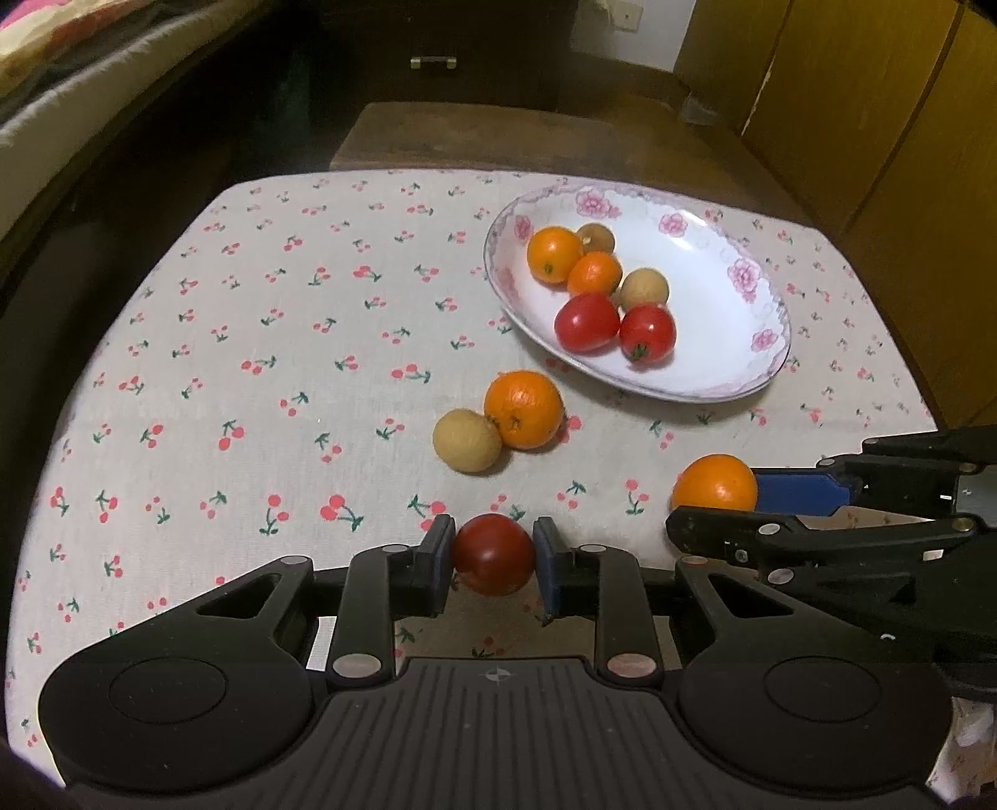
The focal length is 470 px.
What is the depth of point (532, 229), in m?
0.277
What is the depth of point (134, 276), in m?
0.290
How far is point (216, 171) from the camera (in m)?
0.438
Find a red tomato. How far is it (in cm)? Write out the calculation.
Position in the image: (493, 554)
Opposite edges: (486, 513), (501, 595)
Apparent size = sqrt((501 - 486)^2 + (595 - 513)^2) = 83 px
True size ≈ 2.7 cm
Distance = focal length * true size / apparent size = 470 * 2.7 / 83 = 15.3 cm
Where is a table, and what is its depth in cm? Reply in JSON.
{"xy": [248, 348], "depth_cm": 22.4}
